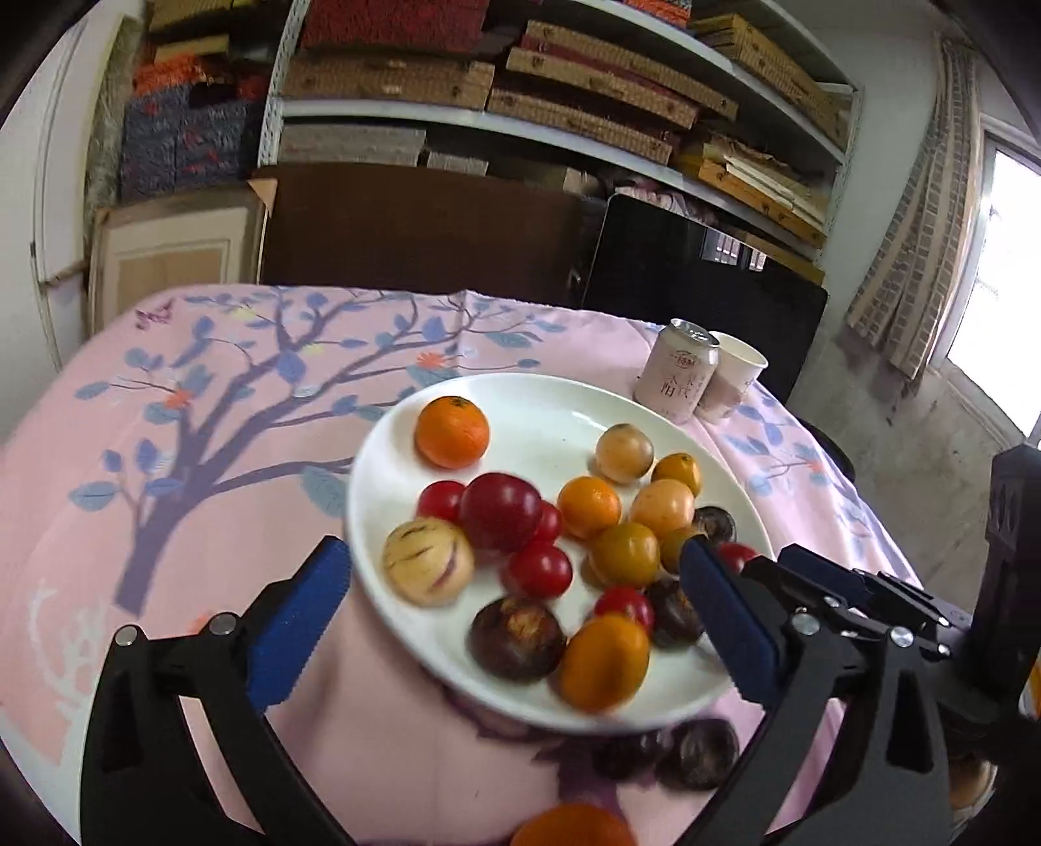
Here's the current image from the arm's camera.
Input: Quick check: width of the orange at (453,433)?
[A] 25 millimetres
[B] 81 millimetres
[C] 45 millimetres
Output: [C]
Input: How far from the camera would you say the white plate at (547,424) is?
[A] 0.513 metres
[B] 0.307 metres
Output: [B]
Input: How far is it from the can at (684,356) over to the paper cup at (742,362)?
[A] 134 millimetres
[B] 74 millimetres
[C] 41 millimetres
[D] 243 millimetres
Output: [B]
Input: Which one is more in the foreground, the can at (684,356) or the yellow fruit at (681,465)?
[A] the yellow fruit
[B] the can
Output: [A]
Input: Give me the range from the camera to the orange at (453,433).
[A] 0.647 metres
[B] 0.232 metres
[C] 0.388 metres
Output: [B]
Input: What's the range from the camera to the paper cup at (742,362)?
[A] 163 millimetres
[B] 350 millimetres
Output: [B]
